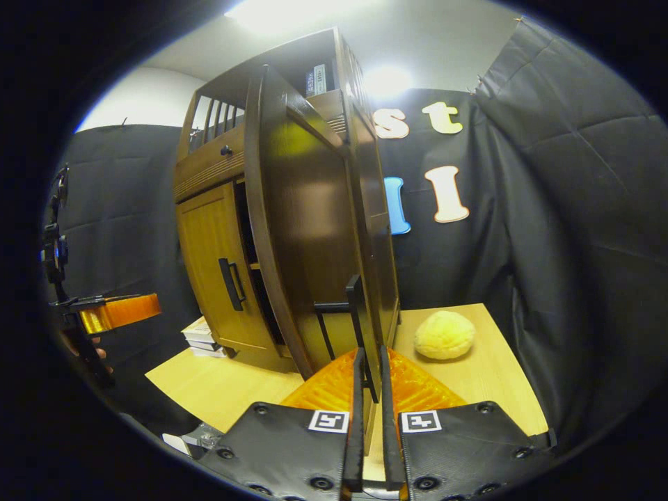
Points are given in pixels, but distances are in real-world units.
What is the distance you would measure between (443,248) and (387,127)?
74.7 centimetres

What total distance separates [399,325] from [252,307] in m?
0.50

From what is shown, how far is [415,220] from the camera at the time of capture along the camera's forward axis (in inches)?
37.56

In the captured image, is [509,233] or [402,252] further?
[402,252]

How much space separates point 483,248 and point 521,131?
2.099 feet

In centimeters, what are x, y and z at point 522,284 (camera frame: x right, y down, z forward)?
(73.7, 15.1, 64.1)

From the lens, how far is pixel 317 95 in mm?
353

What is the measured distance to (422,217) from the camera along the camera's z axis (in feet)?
3.10

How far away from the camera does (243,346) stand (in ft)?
1.89

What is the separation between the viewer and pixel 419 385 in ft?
0.28

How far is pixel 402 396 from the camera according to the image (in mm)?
77

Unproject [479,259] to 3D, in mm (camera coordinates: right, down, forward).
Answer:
(663, 43, 866)

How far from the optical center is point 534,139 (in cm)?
46.8

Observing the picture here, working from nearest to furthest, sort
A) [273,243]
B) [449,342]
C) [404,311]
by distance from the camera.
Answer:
1. [273,243]
2. [449,342]
3. [404,311]

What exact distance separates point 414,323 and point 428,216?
545 millimetres

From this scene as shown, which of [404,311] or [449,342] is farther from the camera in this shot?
[404,311]

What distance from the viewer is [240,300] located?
50.6cm

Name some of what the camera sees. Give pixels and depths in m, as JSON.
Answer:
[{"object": "round yellowish bun", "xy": [444, 335], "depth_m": 0.465}]
